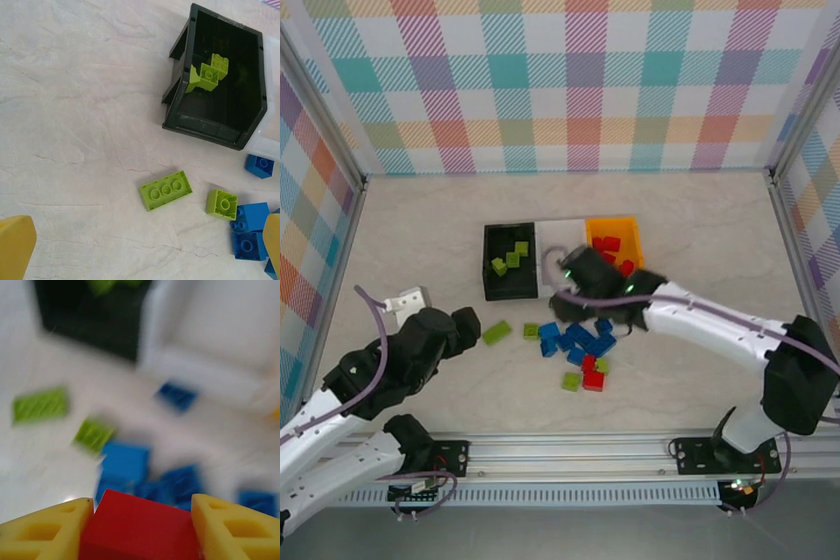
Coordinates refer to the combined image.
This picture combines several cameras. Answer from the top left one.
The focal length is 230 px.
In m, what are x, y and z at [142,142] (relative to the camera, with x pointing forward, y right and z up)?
(0.311, 0.003, -0.003)

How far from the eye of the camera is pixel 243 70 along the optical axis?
14.08 inches

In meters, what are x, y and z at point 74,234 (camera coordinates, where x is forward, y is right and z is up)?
(0.250, -0.071, -0.103)

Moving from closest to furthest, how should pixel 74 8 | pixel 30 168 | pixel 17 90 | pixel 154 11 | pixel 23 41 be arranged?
pixel 30 168 < pixel 17 90 < pixel 23 41 < pixel 74 8 < pixel 154 11

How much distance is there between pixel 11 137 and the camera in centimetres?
26.8

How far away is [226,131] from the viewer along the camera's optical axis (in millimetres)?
301

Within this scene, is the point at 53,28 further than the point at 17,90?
Yes

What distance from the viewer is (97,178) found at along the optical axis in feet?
0.911

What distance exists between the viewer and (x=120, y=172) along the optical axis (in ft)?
0.945

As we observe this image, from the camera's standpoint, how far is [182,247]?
27.5 centimetres

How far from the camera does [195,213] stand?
0.967ft

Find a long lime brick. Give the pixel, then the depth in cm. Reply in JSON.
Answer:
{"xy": [165, 190], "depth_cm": 28.8}

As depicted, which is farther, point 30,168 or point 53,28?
point 53,28

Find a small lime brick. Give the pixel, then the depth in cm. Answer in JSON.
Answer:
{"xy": [221, 204], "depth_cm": 29.7}

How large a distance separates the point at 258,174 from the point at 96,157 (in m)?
0.234

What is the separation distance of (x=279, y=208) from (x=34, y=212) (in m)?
0.324

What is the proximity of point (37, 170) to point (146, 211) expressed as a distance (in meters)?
0.136

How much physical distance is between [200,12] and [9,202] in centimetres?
34.1

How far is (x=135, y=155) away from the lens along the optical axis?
301 mm
